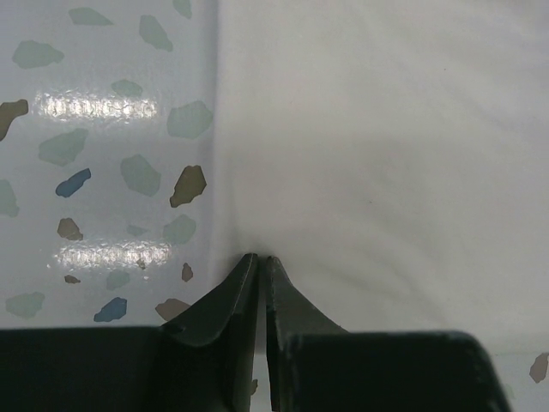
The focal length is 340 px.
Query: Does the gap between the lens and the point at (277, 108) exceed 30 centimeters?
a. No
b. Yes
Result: a.
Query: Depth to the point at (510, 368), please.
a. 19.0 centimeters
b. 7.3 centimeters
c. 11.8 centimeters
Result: a.
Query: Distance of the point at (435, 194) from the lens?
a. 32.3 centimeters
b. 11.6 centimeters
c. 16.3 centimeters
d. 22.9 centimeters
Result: c.
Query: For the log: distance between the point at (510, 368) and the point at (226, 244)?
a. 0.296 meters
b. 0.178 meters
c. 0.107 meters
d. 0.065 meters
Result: b.
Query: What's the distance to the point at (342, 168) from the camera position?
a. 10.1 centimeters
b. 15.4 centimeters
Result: b.
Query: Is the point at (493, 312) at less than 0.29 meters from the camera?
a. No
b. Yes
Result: b.
